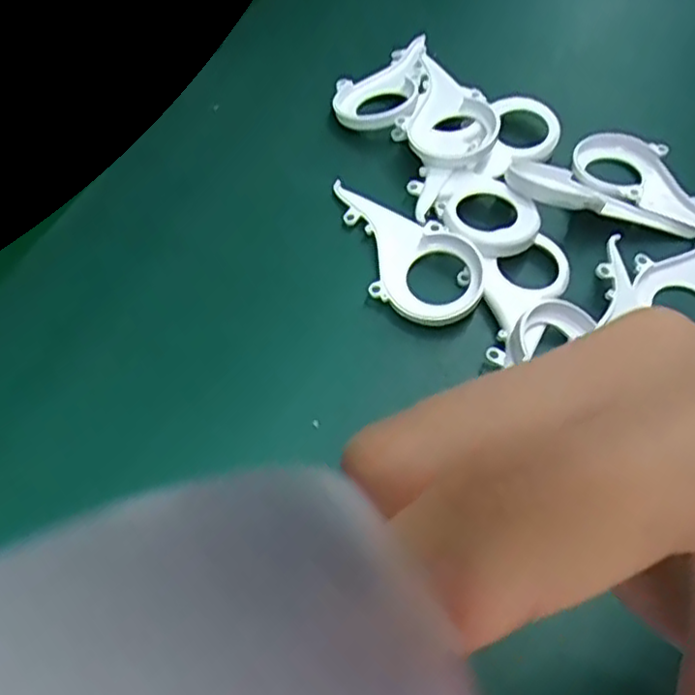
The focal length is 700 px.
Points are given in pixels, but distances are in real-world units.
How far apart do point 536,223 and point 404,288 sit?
0.072 metres

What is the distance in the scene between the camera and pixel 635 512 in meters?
0.081

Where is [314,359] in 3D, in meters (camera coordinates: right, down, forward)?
(-0.014, 0.005, 0.295)

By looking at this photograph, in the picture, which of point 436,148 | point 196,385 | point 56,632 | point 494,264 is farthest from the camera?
point 436,148

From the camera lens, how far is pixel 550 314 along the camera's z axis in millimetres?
300

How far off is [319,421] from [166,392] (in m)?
0.062

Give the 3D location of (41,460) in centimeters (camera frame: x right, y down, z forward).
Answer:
(-11.4, 4.2, 26.0)

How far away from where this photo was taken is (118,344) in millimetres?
287

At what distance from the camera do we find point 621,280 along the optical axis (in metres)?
0.310

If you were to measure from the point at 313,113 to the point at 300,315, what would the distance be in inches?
5.24

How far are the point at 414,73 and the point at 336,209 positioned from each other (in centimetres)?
10.3

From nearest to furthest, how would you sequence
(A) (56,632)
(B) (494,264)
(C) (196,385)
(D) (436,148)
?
(A) (56,632)
(C) (196,385)
(B) (494,264)
(D) (436,148)

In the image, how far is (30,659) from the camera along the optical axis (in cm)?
23.9

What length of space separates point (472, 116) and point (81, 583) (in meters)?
0.282

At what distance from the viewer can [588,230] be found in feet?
1.090

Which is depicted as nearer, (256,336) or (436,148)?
(256,336)

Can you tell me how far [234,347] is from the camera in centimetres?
29.5

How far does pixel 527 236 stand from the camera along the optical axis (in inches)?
12.62

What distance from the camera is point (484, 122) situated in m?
0.355

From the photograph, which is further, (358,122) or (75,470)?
(358,122)

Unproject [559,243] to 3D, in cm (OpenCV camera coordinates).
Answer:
(10.0, -4.9, 32.8)

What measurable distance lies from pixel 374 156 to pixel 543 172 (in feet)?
0.287

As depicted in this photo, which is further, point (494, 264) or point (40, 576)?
point (494, 264)
